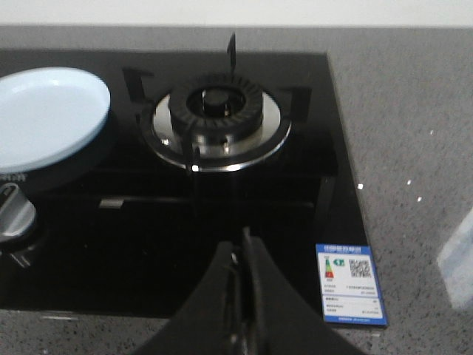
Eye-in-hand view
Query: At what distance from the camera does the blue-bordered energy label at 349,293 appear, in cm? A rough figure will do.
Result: I'd estimate 29 cm.
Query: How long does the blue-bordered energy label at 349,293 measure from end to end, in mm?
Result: My estimate is 66 mm.
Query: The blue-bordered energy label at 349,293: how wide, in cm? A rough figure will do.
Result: It measures about 5 cm.
